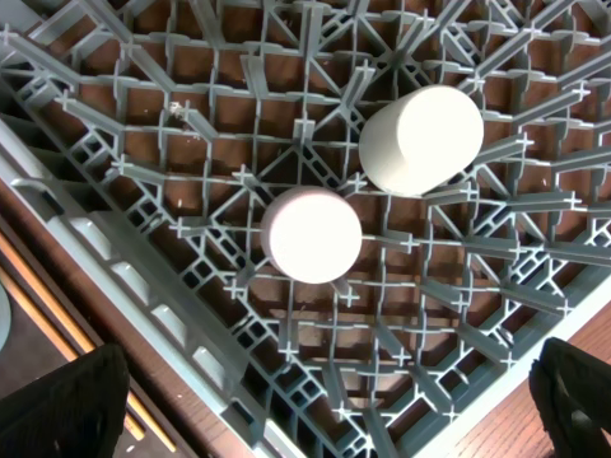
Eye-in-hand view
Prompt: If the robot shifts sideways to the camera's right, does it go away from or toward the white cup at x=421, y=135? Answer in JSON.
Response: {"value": "toward"}

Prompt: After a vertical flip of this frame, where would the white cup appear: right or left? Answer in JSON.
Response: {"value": "right"}

